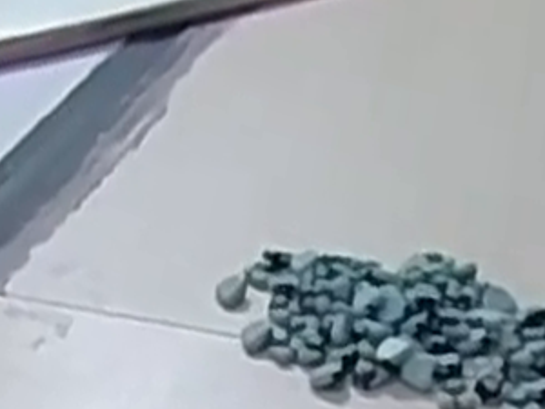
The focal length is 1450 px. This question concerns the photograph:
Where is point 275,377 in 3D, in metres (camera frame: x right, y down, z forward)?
(0.001, 0.061, 0.513)

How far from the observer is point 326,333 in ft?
1.716

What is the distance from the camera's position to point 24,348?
0.529m

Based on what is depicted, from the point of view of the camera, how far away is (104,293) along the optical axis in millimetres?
559

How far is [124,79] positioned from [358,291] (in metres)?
0.249

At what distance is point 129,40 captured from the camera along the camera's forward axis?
790 mm

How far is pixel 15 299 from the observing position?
0.558 meters

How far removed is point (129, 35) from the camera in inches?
30.96

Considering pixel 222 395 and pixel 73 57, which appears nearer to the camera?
pixel 222 395

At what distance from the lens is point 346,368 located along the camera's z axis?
0.507 m

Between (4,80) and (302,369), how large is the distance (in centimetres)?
28.9

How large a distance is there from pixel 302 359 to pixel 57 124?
0.748 ft

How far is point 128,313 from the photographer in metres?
0.549

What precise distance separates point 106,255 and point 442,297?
0.141 meters

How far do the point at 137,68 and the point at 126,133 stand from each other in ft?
0.238

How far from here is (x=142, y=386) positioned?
1.668 ft

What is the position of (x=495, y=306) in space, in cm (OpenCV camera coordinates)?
(8.0, 3.7, 53.4)

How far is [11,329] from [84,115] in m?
0.186

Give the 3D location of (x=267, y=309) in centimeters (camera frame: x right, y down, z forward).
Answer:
(-0.2, 3.9, 54.3)
